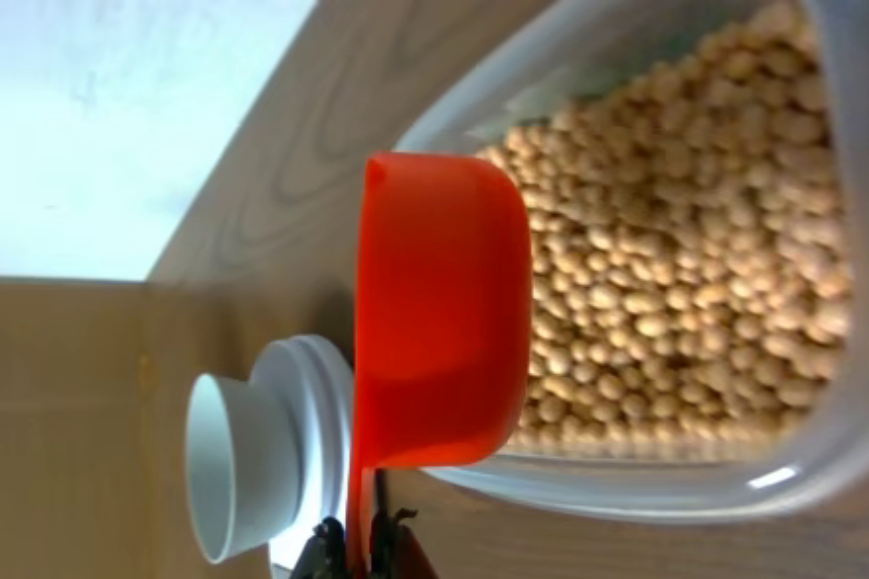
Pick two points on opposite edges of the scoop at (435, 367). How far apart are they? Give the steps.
True size ≈ 2.9 cm
Endpoints: (357, 364), (527, 372)
Apparent size = √((527 - 357)² + (372 - 364)²) = 170 px
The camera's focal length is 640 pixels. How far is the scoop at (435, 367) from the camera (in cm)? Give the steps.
Depth = focal length · true size / apparent size = 640 · 2.9 / 170 = 10.9 cm
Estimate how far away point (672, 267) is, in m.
0.160
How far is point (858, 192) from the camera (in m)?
0.097
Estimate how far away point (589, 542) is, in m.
0.240
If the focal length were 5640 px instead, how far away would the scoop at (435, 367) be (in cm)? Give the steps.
Depth = focal length · true size / apparent size = 5640 · 2.9 / 170 = 96.2 cm
